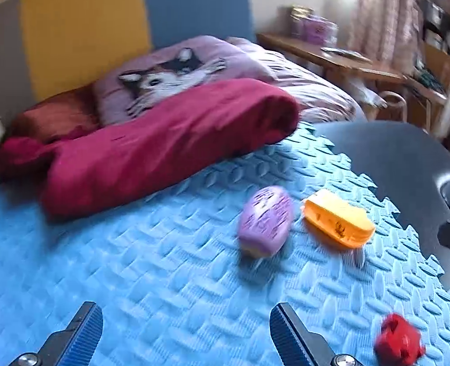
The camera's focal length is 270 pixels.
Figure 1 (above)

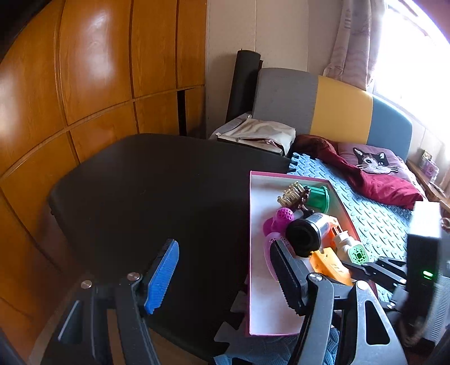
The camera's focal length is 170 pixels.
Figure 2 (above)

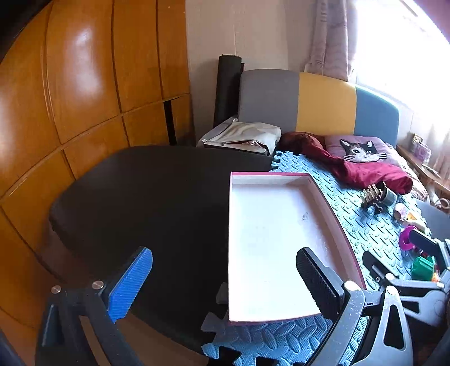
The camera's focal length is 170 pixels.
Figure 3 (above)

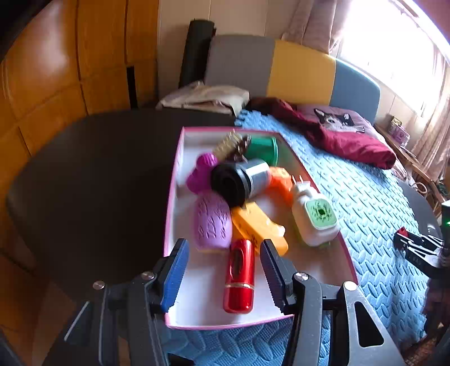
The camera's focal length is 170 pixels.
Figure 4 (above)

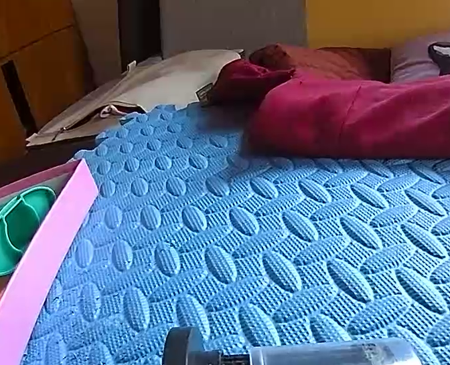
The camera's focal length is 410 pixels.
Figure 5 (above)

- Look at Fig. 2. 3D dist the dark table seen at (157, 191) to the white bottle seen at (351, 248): 38.3 cm
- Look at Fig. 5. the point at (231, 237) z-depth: 21.5 cm
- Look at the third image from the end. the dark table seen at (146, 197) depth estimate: 39.7 cm
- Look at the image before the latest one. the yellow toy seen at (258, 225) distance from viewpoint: 16.8 cm
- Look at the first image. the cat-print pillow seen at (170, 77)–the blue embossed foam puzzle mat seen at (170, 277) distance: 53.3 cm
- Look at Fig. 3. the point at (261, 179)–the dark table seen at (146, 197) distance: 27.8 cm
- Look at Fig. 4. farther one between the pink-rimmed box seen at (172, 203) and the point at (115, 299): the pink-rimmed box seen at (172, 203)
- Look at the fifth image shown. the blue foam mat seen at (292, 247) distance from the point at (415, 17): 75.3 cm
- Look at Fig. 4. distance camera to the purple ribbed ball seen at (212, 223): 16.5 cm
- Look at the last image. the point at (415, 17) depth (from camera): 74.5 cm
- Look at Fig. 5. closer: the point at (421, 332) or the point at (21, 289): the point at (421, 332)
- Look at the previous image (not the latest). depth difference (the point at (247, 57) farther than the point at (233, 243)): 57.0 cm
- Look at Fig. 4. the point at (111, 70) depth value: 62.8 cm
